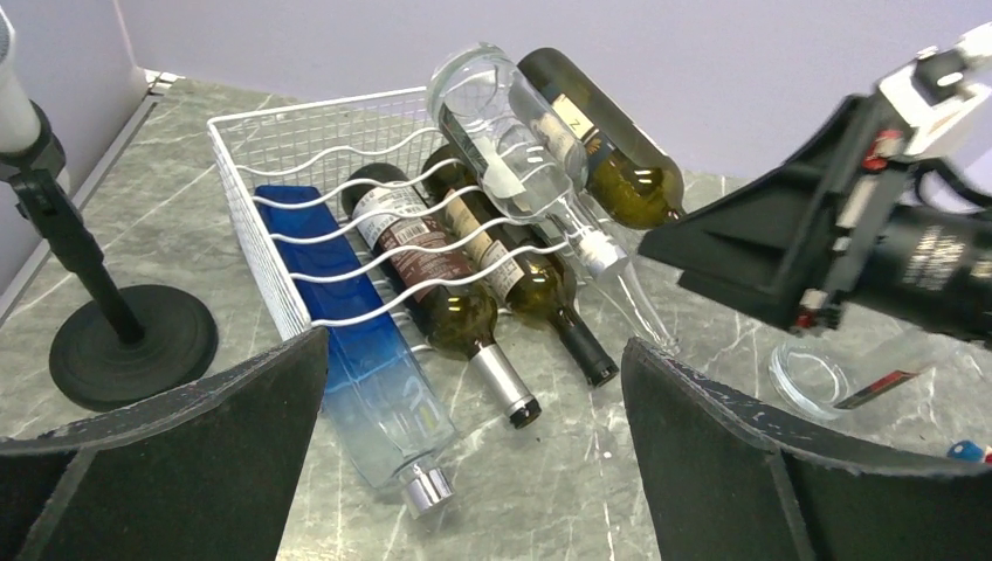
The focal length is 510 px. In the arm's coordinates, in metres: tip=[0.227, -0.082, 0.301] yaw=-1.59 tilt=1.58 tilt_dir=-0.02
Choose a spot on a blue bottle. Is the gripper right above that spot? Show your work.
Blue bottle: pixel (384, 408)
Going straight down, the gripper lands at: (385, 555)
Gap right in the image ≈ -0.020 m
Gap up in the image ≈ 0.079 m
Image right, in the arm's axes = (cos(yaw), sin(yaw)) = (cos(-1.59), sin(-1.59)) = (-0.019, -1.000)
Image up, in the arm's axes = (-sin(yaw), cos(yaw)) = (1.000, -0.019)
Move = gap right * image right + gap up * image up = -0.020 * (-0.019, -1.000) + 0.079 * (1.000, -0.019) = (0.079, 0.018) m
Target = tip + move = (0.227, -0.082) + (0.079, 0.018) = (0.306, -0.064) m
Length of the move = sqrt(0.079^2 + 0.018^2) = 0.081 m
Lined up (within 0.02 m)? 0.081 >= 0.02, so no
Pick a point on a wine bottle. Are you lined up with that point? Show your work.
Wine bottle: pixel (635, 186)
Going straight down, the gripper lands at: (385, 555)
Gap right in the image ≈ 0.166 m
Gap up in the image ≈ 0.270 m
Image right, in the arm's axes = (cos(yaw), sin(yaw)) = (cos(-1.59), sin(-1.59)) = (-0.019, -1.000)
Image up, in the arm's axes = (-sin(yaw), cos(yaw)) = (1.000, -0.019)
Move = gap right * image right + gap up * image up = 0.166 * (-0.019, -1.000) + 0.270 * (1.000, -0.019) = (0.267, -0.171) m
Target = tip + move = (0.227, -0.082) + (0.267, -0.171) = (0.494, -0.253) m
Length of the move = sqrt(0.267^2 + (-0.171)^2) = 0.317 m
Lined up (within 0.02 m)? 0.317 >= 0.02, so no
